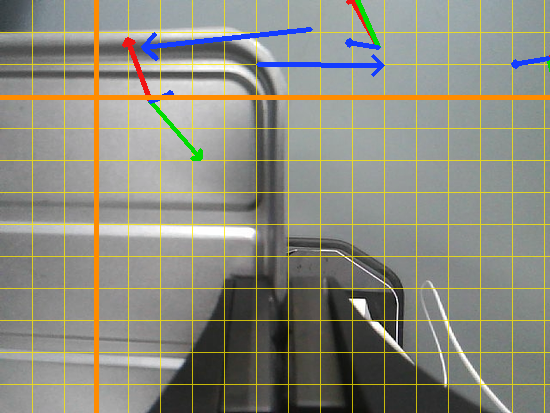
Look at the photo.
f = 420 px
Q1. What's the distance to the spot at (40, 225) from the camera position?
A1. 13.0cm.

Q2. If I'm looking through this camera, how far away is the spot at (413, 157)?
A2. The spot at (413, 157) sits about 89.6cm away.

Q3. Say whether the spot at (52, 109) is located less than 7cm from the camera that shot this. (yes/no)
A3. no

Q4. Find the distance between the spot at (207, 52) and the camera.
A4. 10.9cm.

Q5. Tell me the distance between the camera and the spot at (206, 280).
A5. Approximately 13.0cm.

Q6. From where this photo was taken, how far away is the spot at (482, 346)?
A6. The spot at (482, 346) sits about 118.0cm away.

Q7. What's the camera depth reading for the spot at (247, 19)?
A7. I'd estimate 113.2cm.

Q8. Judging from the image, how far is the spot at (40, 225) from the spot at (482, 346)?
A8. Around 130.2cm.

